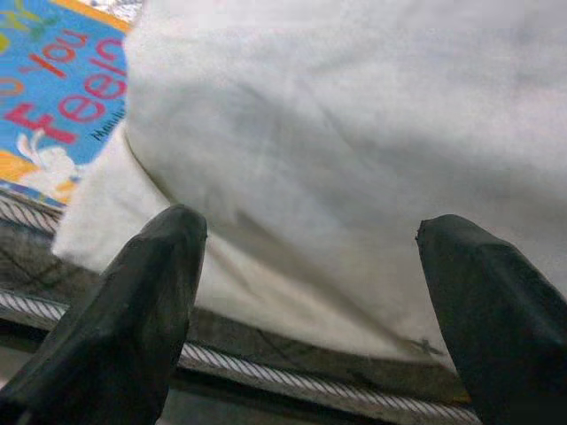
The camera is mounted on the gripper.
The surface at 412,18 closer than 20 cm to the lens? Answer yes or no.
Yes
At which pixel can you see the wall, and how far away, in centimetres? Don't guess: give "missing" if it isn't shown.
missing
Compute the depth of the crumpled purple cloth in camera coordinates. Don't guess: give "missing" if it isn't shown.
missing
